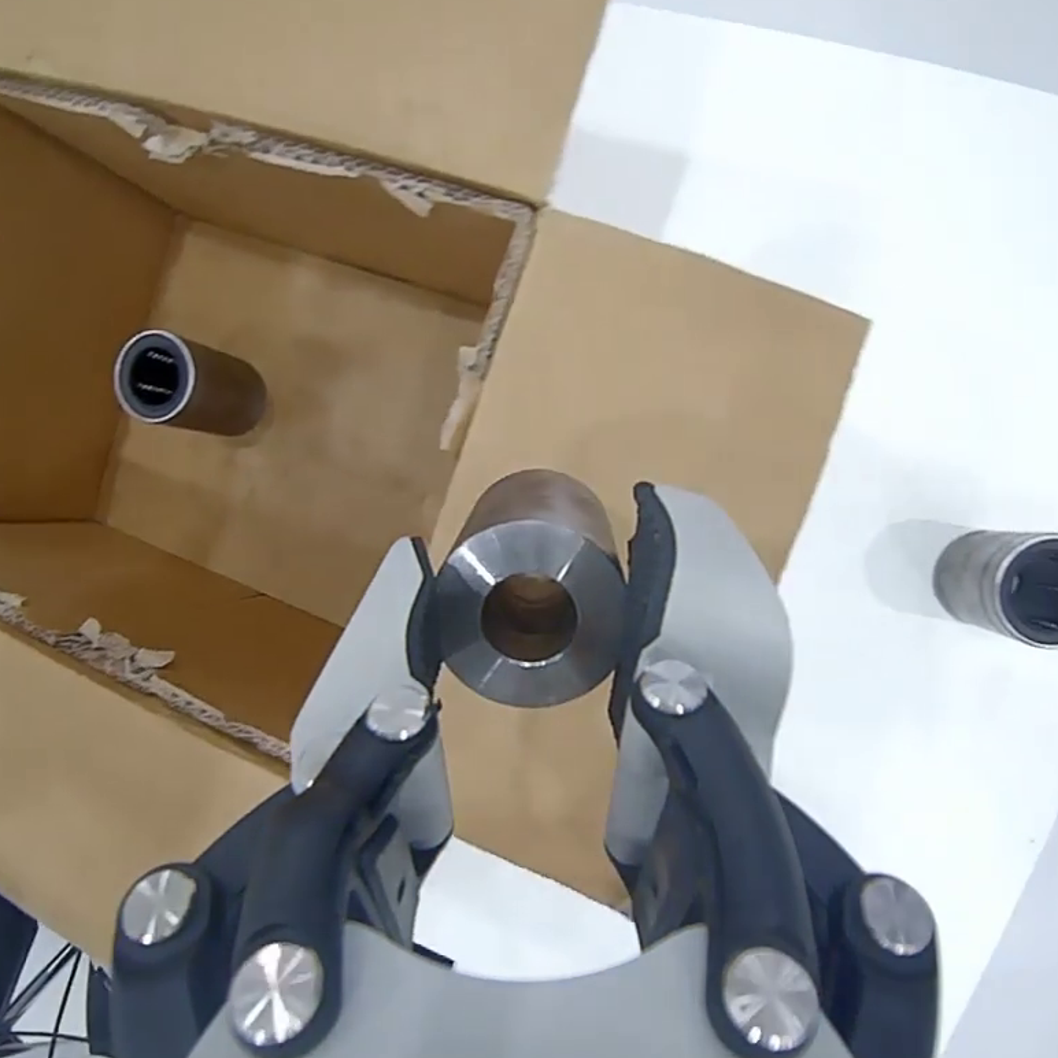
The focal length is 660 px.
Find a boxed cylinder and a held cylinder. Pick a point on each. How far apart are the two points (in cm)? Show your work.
Boxed cylinder: pixel (182, 381), depth: about 35.0 cm
Held cylinder: pixel (528, 599), depth: about 12.7 cm
Gap in the image plane: about 22.1 cm
Depth gap = 35.0 - 12.7 = 22.3 cm
Distance = sqrt(gap in the image plane^2 + depth gap^2) = sqrt(22.1^2 + 22.3^2) = 31.4 cm
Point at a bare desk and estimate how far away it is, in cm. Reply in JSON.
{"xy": [997, 302], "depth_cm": 34.0}
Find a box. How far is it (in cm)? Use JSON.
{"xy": [272, 28], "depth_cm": 23.4}
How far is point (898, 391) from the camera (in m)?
0.353
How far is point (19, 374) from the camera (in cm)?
36.3
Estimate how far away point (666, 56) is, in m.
0.375
